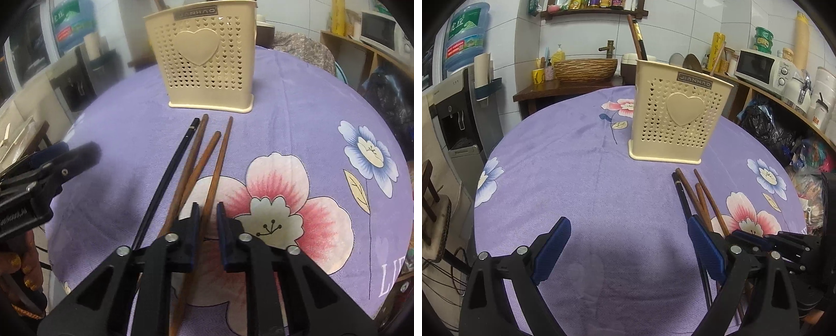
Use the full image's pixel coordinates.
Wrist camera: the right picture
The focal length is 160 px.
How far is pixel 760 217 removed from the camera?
0.189m

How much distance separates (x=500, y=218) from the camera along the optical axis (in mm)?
143

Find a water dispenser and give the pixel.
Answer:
(461, 103)

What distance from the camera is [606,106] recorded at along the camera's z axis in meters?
0.431

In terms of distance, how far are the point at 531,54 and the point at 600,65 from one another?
56.5 cm

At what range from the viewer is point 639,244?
0.154 meters

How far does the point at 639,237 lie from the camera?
0.161 metres

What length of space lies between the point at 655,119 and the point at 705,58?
133.9 centimetres

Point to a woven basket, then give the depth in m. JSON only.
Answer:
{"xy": [585, 69], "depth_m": 0.648}

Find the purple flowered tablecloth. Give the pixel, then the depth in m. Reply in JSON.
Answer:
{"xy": [577, 168], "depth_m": 0.227}

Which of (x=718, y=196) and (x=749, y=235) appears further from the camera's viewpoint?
(x=718, y=196)

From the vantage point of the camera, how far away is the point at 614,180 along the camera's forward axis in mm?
218

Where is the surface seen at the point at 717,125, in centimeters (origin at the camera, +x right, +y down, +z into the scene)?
(28.5, -15.5, 44.2)

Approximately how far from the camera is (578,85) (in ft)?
2.328

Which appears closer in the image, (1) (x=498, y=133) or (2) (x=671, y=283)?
(2) (x=671, y=283)

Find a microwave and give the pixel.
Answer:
(758, 67)

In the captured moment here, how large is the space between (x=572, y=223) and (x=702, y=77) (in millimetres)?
241

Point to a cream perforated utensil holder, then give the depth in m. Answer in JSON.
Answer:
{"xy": [676, 116], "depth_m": 0.208}

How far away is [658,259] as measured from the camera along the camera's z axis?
5.62 inches

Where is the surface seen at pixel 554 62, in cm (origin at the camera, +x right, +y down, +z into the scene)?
(-41.6, -61.7, 64.8)

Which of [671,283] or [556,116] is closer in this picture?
[671,283]

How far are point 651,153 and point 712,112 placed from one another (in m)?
0.120
